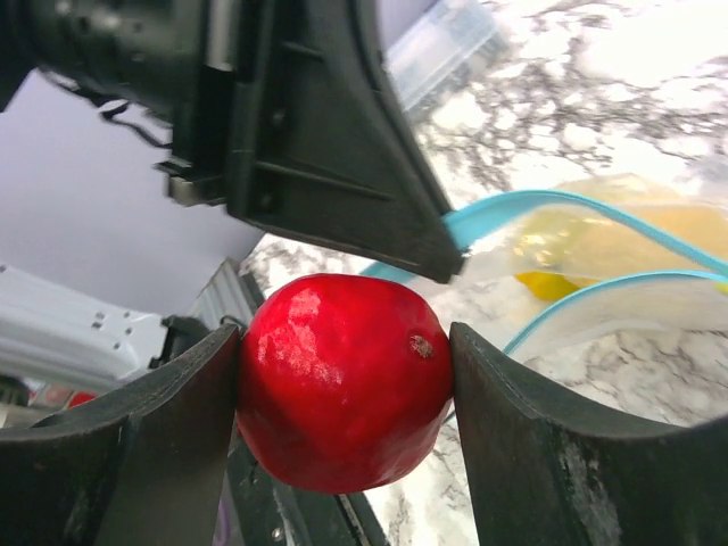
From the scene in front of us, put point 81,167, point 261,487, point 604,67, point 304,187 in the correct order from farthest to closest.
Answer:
point 81,167
point 261,487
point 604,67
point 304,187

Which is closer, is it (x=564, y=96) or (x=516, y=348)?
(x=516, y=348)

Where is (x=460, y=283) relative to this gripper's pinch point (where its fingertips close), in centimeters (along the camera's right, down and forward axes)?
(9.4, -1.2, 27.2)

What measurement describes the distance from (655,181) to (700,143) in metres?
0.038

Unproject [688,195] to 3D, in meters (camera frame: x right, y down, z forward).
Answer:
(0.230, -0.058, 0.316)

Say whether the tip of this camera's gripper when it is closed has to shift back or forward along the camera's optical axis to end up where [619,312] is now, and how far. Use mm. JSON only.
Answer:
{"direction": "forward", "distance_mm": 160}

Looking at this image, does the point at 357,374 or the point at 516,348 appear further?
the point at 516,348

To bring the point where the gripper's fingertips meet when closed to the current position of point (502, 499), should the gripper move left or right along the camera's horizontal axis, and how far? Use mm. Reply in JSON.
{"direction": "right", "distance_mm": 33}

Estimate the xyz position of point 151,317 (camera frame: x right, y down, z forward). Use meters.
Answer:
(-0.232, 0.046, 0.479)

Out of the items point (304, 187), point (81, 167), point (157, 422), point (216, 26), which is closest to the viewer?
point (157, 422)

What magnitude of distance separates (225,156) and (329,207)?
1.60 inches

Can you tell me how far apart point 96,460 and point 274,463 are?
6.9cm

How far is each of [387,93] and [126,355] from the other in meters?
0.406

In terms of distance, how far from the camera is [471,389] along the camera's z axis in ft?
0.370

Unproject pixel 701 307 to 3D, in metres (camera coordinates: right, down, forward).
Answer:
(0.213, 0.021, 0.281)

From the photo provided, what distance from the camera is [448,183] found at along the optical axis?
490 mm

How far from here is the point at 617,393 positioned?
295 mm

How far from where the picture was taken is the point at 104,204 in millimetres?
663

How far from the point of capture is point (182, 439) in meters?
0.090

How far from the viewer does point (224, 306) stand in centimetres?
72.4

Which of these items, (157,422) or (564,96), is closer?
(157,422)

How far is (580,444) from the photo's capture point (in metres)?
0.056

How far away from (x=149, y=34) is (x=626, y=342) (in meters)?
0.321

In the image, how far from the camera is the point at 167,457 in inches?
3.29

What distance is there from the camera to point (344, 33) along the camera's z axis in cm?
13.7

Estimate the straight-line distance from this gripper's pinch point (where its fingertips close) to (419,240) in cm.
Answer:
4.1

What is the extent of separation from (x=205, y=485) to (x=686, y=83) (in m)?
0.435
